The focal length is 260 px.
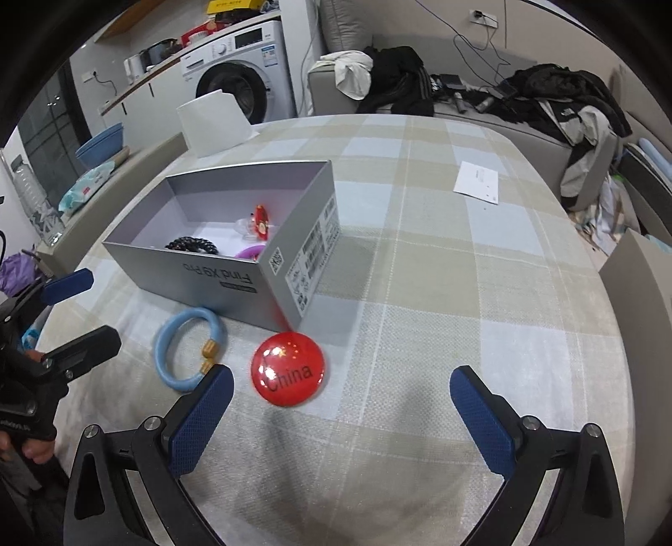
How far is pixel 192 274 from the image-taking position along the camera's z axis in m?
0.13

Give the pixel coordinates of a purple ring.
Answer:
[248, 251]

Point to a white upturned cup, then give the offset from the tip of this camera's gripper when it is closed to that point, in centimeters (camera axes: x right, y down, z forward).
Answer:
(216,124), offset (-23.2, -33.9, 22.5)

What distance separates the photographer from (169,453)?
51 millimetres

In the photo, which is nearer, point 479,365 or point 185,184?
point 479,365

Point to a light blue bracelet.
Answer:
[189, 346]

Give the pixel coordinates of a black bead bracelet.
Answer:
[193, 245]

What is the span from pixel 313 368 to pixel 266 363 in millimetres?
26

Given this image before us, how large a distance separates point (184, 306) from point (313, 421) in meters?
0.13

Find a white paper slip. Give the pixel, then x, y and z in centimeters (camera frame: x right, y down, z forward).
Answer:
[476, 182], at (14.8, -12.2, 24.3)

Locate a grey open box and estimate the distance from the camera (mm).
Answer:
(219, 276), 123 mm

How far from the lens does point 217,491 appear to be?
0.10 meters

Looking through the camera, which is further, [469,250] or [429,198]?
[429,198]

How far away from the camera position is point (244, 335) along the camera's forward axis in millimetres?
155

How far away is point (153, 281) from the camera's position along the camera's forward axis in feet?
0.54

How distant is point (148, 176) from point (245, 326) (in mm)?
507

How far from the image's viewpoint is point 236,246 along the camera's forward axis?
20.7 cm

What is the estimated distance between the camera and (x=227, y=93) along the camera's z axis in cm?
34.6

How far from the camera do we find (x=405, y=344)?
143 mm

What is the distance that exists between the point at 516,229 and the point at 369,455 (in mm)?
218

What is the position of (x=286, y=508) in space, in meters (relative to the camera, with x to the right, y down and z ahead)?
(-0.028, 0.107, 0.092)

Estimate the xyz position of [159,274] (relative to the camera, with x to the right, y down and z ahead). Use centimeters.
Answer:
(-13.0, -1.2, 14.9)

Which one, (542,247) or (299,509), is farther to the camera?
(542,247)
